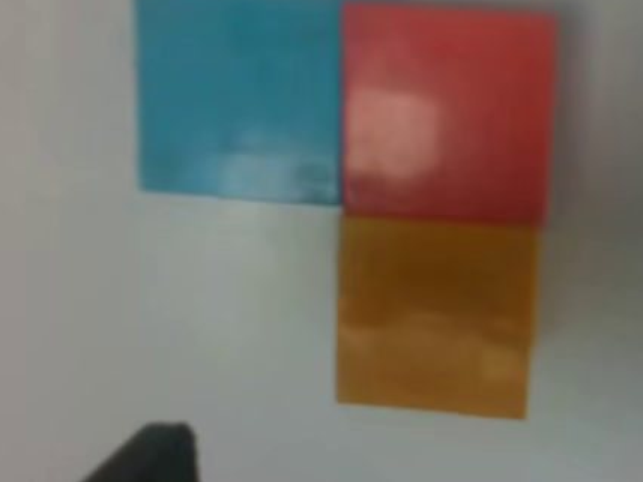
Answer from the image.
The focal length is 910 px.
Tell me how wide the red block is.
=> 4.0 centimeters
